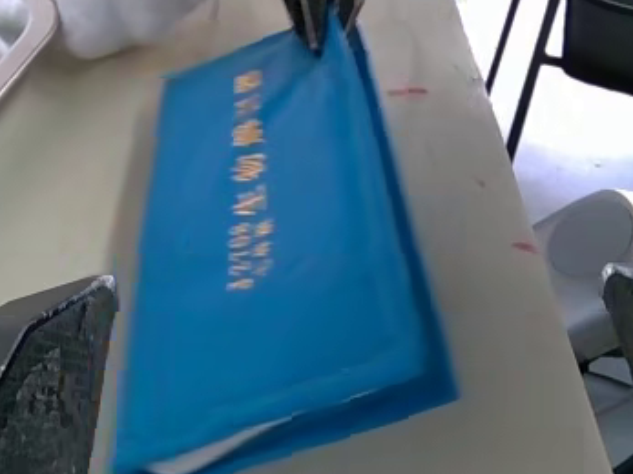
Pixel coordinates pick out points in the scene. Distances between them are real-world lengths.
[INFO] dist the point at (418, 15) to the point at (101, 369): 32.0 centimeters
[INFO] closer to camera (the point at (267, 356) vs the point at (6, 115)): the point at (267, 356)
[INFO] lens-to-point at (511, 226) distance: 26.9 centimeters
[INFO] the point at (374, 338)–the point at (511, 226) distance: 12.5 centimeters
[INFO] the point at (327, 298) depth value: 17.7 centimeters
